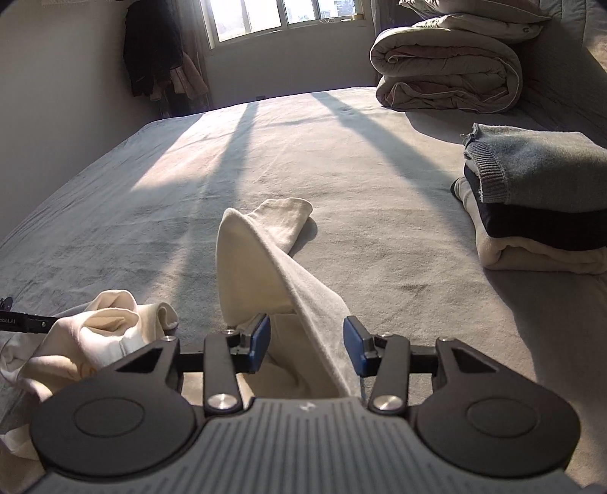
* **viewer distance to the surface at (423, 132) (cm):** 56.7
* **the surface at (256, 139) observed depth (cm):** 70.7
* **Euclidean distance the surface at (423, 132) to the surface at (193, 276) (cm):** 56.5
